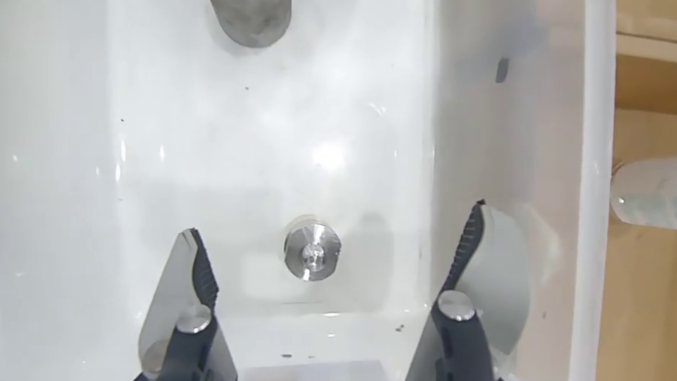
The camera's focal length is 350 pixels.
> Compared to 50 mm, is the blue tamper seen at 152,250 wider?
I don't see the blue tamper anywhere in the frame.
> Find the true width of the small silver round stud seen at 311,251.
25 mm
